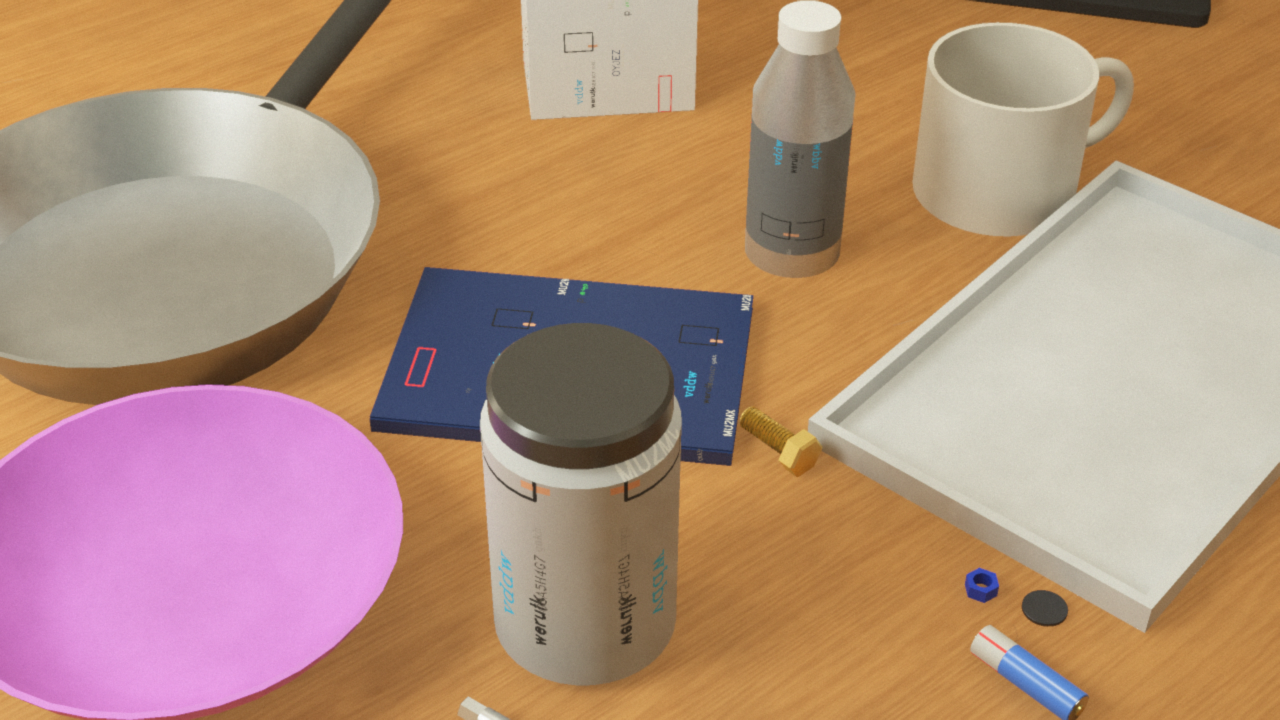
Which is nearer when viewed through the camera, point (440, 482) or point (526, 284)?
point (440, 482)

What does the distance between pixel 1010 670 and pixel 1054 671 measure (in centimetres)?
1.7

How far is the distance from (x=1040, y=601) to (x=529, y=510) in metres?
0.24

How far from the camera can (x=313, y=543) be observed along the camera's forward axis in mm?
787

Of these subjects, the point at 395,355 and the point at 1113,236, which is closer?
the point at 395,355

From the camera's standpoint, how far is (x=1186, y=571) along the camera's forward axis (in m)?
0.77

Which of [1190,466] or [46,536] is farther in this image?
[1190,466]

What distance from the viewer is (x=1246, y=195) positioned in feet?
3.30

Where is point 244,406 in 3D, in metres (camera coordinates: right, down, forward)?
(-0.179, 0.021, 0.812)

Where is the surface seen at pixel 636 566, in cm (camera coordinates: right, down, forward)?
(-0.1, 8.0, 69.5)

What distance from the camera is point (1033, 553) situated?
78.3cm

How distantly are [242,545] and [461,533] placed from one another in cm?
9.6

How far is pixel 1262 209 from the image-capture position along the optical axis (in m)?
1.00

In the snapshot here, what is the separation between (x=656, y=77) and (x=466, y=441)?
0.988 feet

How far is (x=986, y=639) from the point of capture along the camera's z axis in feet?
2.43

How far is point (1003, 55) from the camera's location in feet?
3.29

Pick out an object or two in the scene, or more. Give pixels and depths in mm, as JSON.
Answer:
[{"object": "bolt", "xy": [783, 441], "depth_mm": 832}, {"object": "bottle", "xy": [800, 147], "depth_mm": 894}]

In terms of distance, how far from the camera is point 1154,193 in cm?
99.2
